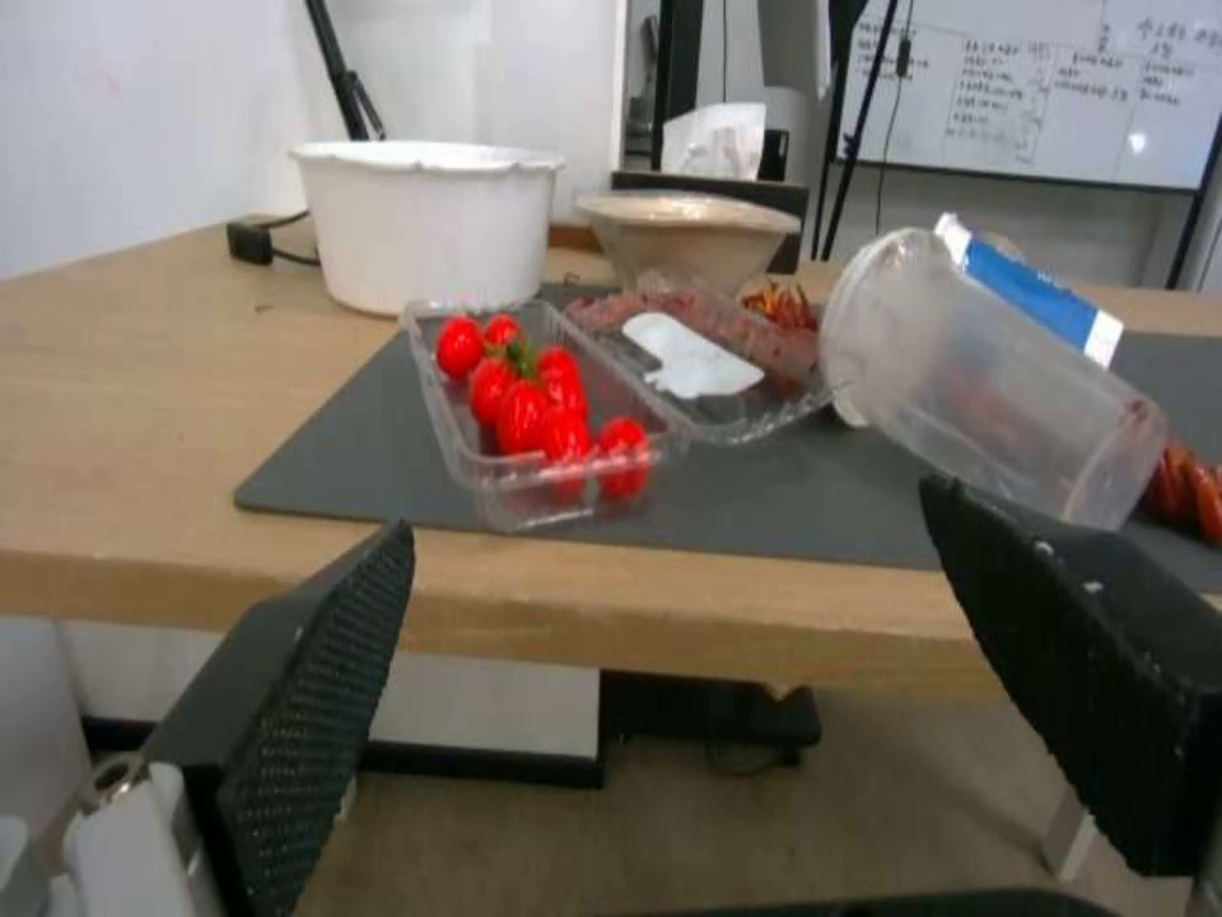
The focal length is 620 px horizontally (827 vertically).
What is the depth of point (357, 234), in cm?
44.5
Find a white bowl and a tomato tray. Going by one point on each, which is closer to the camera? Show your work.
White bowl: at (418, 220), depth: about 43.6 cm
Tomato tray: at (519, 492), depth: about 23.4 cm
Comparison: 23.4 < 43.6
Closer to the camera: tomato tray
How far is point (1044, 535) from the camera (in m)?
0.088
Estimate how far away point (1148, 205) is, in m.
2.757
